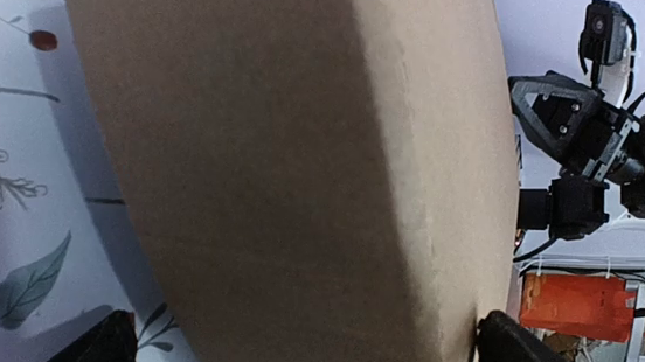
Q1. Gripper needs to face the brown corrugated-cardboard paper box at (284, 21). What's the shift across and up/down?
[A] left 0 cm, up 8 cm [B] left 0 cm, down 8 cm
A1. A

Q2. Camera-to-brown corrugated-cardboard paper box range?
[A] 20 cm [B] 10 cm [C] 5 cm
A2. C

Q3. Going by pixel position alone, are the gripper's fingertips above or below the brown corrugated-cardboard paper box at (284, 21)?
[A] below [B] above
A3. A

